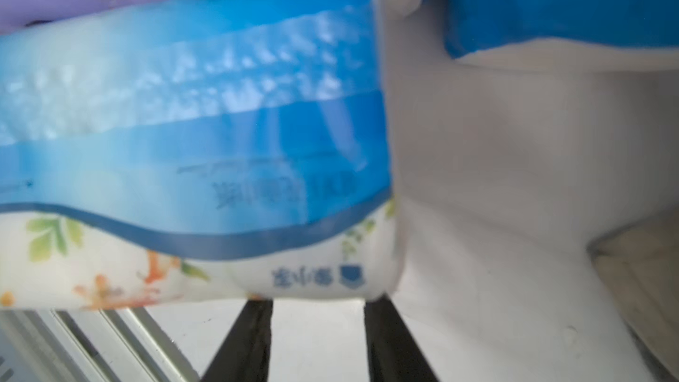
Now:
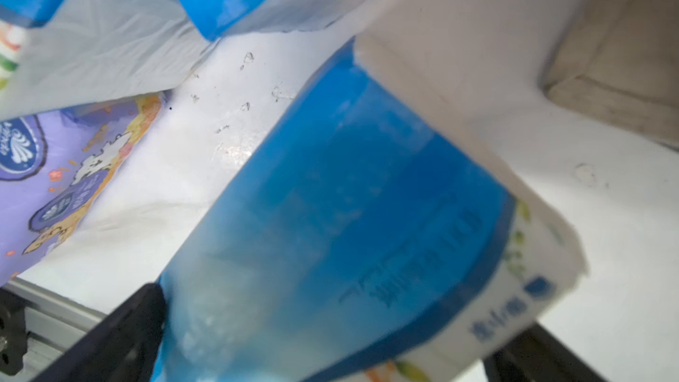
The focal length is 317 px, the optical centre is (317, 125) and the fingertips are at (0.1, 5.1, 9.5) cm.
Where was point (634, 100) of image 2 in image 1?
[658, 314]
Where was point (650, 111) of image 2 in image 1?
[666, 334]
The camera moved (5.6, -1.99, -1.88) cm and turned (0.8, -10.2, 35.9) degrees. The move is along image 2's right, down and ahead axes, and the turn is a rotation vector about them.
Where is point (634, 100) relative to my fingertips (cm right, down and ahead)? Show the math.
Match in image 1: (658, 314)
Lens distortion: small
Corrected for the turn = (658, 314) rotated by (-0.8, 10.2, -35.9) degrees = (881, 48)
Disparity in x = 881 - 634 = 247 px
Pixels from centre = 881 - 317 = 564 px
Depth = (focal length * move right - pixels from centre * move ahead) / disparity = (317 * 5.6 - 564 * (-1.88)) / 247 = (1775.2 - (-1060.32)) / 247 = 2835.52 / 247 = 11.5 cm
Right of the camera = (x - centre x) * depth / focal length = (634 - 317) * 11.5 / 317 = 11.5 cm
Down from the camera = (y - centre y) * depth / focal length = (100 - 125) * 11.5 / 317 = -0.9 cm
Offset = (right, down, depth) - fingertips = (11.5, -0.9, 11.5) - (0.1, 5.1, 9.5) = (11.4, -6.0, 2.0) cm
Between the fingers? no
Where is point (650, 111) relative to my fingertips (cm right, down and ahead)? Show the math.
Match in image 1: (666, 334)
Lens distortion: small
Corrected for the turn = (666, 334) rotated by (-0.8, 10.2, -35.9) degrees = (911, 63)
Disparity in x = 911 - 650 = 261 px
Pixels from centre = 911 - 317 = 594 px
Depth = (focal length * move right - pixels from centre * move ahead) / disparity = (317 * 5.6 - 594 * (-1.88)) / 261 = (1775.2 - (-1116.72)) / 261 = 2891.92 / 261 = 11.1 cm
Right of the camera = (x - centre x) * depth / focal length = (650 - 317) * 11.1 / 317 = 11.7 cm
Down from the camera = (y - centre y) * depth / focal length = (111 - 125) * 11.1 / 317 = -0.5 cm
Offset = (right, down, depth) - fingertips = (11.7, -0.5, 11.1) - (0.1, 5.1, 9.5) = (11.6, -5.6, 1.6) cm
Between the fingers? no
